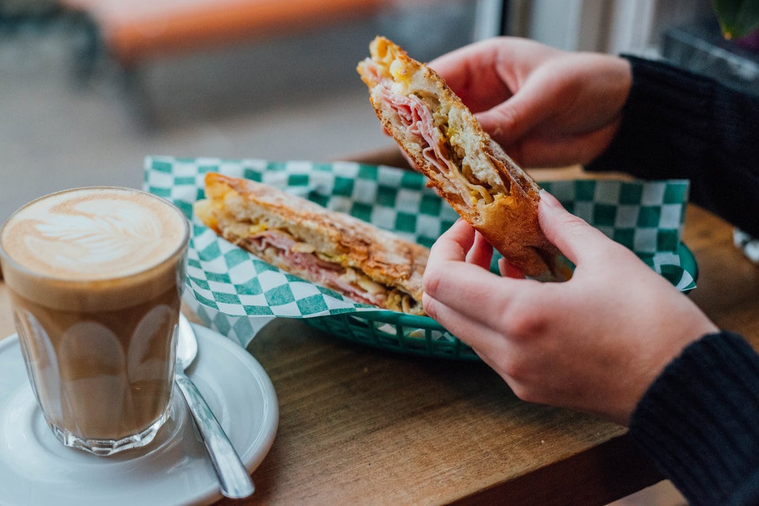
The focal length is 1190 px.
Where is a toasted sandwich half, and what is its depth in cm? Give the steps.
Position in the image: (460, 158)
Endpoints: (371, 42), (561, 279)
Size in pixels = √((561 - 371)² + (279 - 42)²) = 304 px
Actual size ≈ 14.6 cm
Depth = focal length · actual size / size in pixels = 1190 · 14.6 / 304 = 57.2 cm
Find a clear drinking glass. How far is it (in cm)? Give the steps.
Position in the image: (97, 310)
Endpoints: (88, 189), (108, 453)
Size in pixels = √((108 - 88)² + (453 - 189)²) = 265 px
Actual size ≈ 10.9 cm
Depth = focal length · actual size / size in pixels = 1190 · 10.9 / 265 = 48.9 cm
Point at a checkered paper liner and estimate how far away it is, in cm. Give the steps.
Position in the image: (386, 206)
Endpoints: (189, 243), (684, 211)
Size in pixels = √((684 - 189)² + (243 - 211)²) = 496 px
Actual size ≈ 26.7 cm
Depth = focal length · actual size / size in pixels = 1190 · 26.7 / 496 = 64.1 cm
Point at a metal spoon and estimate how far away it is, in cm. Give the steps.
Position in the image: (209, 421)
Endpoints: (181, 313), (238, 497)
Size in pixels = √((238 - 181)² + (497 - 313)²) = 193 px
Actual size ≈ 8.0 cm
Depth = focal length · actual size / size in pixels = 1190 · 8.0 / 193 = 49.3 cm
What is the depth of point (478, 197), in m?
0.562
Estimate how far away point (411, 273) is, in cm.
60.3
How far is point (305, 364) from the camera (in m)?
0.574
